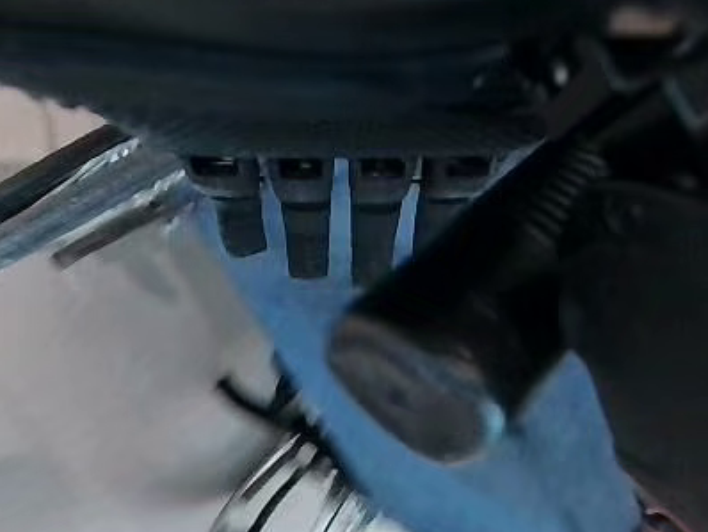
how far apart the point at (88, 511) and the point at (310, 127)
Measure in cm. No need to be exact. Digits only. 76
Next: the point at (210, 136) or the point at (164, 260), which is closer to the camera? point at (210, 136)
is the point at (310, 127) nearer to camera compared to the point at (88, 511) yes
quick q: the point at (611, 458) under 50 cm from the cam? yes
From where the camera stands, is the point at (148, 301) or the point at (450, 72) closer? point at (450, 72)
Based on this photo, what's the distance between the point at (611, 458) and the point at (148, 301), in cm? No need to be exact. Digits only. 66
